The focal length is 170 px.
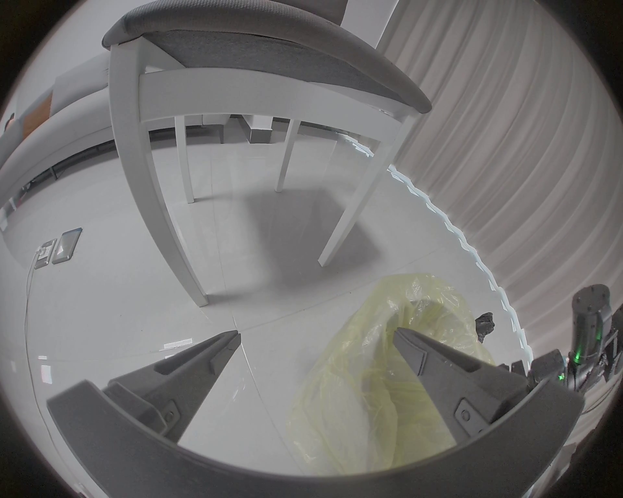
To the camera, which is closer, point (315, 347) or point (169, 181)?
point (315, 347)

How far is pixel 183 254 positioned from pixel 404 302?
30.3 centimetres

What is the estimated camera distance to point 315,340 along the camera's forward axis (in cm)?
35.2

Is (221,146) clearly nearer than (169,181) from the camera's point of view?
No

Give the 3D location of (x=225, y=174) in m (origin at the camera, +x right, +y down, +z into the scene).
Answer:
(-0.371, -0.325, 0.637)

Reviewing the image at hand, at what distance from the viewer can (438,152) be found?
1.00 meters

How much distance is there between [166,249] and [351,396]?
258mm

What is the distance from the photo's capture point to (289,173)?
78.1cm

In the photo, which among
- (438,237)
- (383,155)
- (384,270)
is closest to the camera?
(383,155)

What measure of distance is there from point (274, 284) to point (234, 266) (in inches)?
4.42

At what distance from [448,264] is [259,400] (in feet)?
3.19

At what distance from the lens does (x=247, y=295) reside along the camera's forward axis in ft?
1.22

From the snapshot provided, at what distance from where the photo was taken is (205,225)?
17.81 inches

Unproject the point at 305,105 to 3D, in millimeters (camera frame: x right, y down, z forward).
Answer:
(-6, -139, 130)

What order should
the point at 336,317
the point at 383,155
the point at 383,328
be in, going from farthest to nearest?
the point at 336,317 → the point at 383,155 → the point at 383,328

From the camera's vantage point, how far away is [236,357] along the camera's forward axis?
0.29 meters

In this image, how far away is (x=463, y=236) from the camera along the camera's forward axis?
39.90 inches

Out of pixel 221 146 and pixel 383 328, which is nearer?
pixel 383 328

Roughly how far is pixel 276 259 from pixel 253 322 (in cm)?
18.0

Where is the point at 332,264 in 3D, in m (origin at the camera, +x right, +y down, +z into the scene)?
(0.063, 0.043, 0.504)

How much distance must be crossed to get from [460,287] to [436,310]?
0.71 metres

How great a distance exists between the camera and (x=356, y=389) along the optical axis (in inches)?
4.43

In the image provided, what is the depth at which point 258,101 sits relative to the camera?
11.0 centimetres
